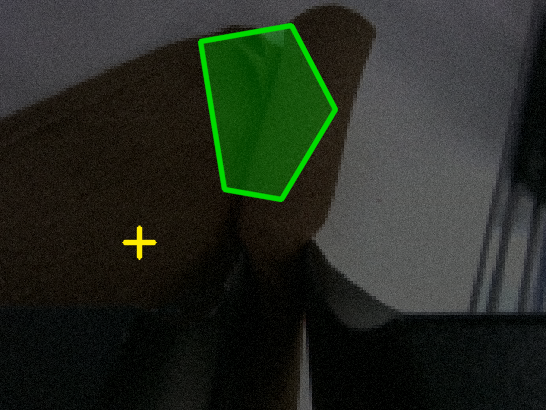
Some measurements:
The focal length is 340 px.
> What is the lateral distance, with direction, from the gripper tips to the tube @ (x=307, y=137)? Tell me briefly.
1.4cm to the right, approximately.
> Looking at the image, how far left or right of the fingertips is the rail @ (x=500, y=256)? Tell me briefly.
Close to 16.0cm to the right.
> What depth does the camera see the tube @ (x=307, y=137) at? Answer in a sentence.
Its depth is about 14.2cm.
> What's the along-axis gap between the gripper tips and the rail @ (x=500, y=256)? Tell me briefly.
4.1cm.
